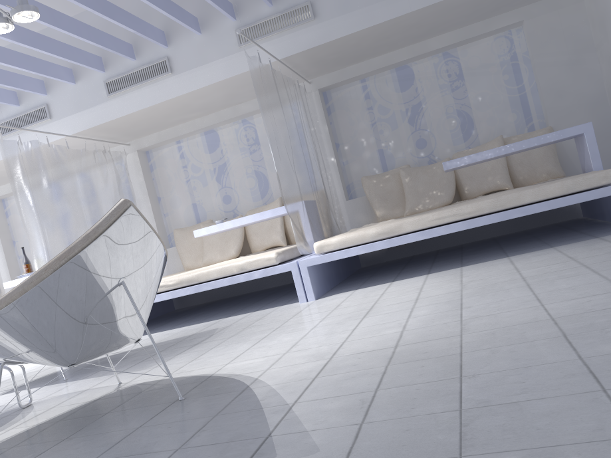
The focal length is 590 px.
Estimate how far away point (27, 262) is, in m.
6.130
